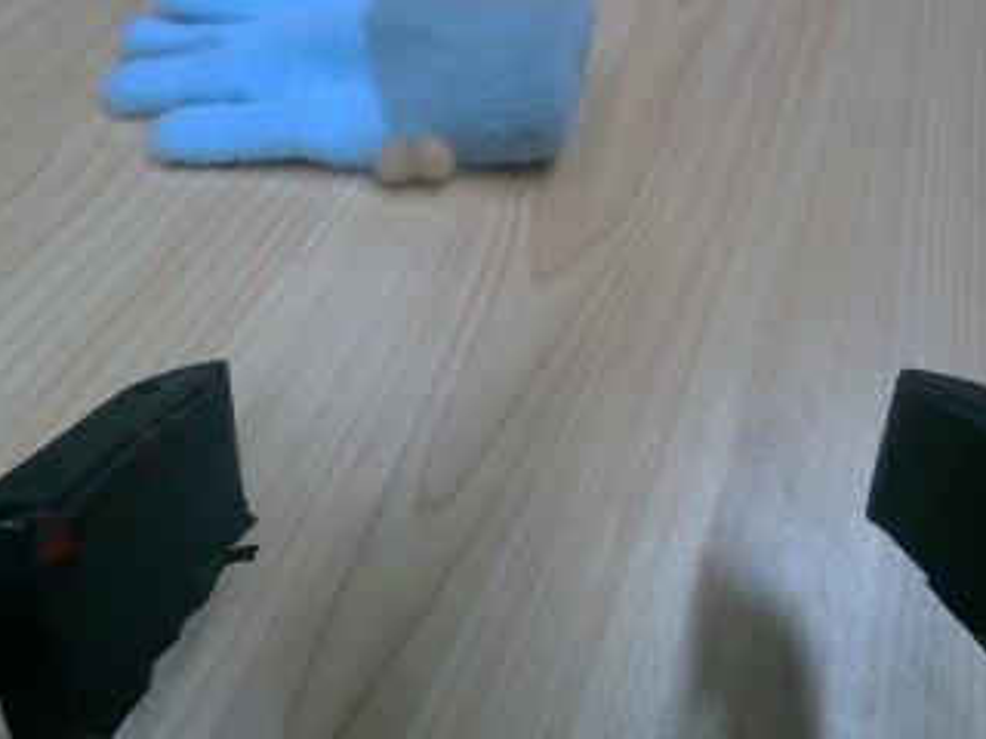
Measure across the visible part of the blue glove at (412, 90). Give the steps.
True span ~ 12.5 cm
Edge pixels: (106, 90), (580, 90)
Apparent span = 580 - 106 = 474 px
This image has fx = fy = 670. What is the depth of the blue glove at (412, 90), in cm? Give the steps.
Distance = focal length * true span / apparent span = 670 * 12.5 / 474 = 17.7 cm
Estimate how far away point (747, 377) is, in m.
0.14
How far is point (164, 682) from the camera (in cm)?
10.1
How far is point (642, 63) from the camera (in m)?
0.20
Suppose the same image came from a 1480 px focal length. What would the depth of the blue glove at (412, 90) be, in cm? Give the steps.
Distance = focal length * true span / apparent span = 1480 * 12.5 / 474 = 39.0 cm
